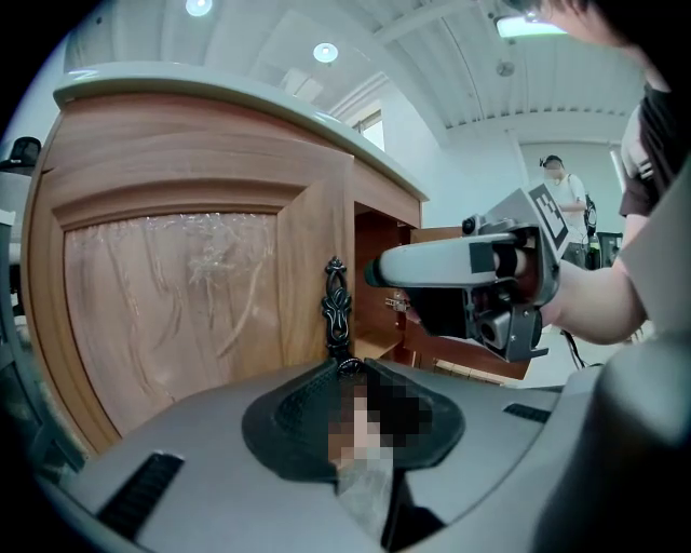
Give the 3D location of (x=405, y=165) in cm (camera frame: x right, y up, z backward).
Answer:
(109.6, 218.0, -268.9)

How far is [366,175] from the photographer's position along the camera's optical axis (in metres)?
0.22

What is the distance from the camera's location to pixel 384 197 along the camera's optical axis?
253 millimetres

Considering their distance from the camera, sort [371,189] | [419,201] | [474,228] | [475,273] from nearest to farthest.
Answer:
[475,273], [474,228], [371,189], [419,201]

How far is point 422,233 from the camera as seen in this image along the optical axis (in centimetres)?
33.2

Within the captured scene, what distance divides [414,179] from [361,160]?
0.464 feet

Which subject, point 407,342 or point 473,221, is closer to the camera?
point 473,221

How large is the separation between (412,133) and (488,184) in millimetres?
1784

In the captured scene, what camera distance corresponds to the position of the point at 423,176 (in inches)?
97.37

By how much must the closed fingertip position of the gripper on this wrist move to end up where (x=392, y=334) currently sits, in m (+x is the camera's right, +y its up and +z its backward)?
(0.106, -0.090, -0.292)

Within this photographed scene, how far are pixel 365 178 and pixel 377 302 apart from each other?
32.7 cm

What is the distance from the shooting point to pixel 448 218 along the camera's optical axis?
2.28 meters

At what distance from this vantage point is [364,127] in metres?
3.65

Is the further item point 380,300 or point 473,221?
point 380,300

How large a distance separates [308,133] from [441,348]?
0.44 metres

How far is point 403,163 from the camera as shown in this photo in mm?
2710

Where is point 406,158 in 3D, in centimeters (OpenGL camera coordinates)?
(112.2, 233.5, -264.5)

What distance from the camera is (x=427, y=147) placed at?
7.620ft

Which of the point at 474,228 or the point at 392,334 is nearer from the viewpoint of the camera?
the point at 474,228

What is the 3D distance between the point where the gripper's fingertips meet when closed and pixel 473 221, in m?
0.18

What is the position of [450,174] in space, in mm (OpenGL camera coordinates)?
(1665, 1703, -2141)

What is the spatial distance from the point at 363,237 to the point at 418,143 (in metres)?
3.35

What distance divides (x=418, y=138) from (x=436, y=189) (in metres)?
1.17

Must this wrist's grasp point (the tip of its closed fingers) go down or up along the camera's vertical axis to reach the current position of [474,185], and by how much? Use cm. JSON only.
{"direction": "up", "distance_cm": 147.5}

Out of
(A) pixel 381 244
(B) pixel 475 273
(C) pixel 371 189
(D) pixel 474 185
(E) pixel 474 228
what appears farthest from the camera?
(D) pixel 474 185

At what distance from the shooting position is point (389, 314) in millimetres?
426
